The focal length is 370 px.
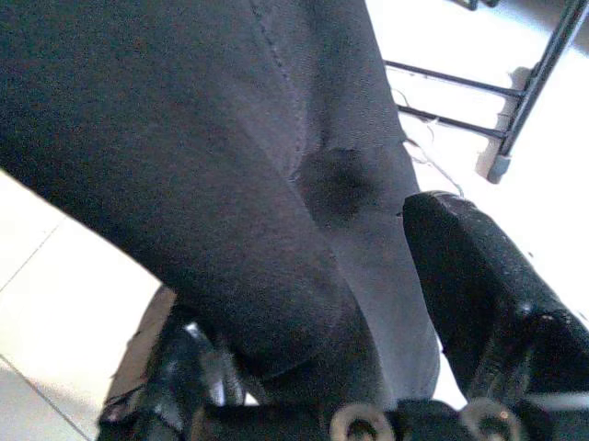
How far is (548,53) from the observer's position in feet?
2.484

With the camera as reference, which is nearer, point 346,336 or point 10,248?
point 346,336

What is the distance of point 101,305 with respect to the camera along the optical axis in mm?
827

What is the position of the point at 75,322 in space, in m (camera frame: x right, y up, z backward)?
(-0.486, -0.237, -0.820)

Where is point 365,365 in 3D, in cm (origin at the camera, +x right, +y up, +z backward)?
(1.6, -3.3, -8.1)

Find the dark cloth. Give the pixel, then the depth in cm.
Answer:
(230,183), 5.9 cm

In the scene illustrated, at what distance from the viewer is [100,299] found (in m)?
0.836

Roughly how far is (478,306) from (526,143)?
896 mm

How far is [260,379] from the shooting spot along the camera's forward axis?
0.215ft

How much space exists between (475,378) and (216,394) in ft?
0.151

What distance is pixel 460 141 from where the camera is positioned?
83.1 cm

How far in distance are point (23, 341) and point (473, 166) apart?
3.500ft

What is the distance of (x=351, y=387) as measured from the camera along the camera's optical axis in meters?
0.075

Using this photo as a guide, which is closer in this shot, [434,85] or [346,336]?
[346,336]

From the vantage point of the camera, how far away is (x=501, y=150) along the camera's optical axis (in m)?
0.799

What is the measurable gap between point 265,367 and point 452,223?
0.148 feet

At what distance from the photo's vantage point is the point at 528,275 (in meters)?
0.061
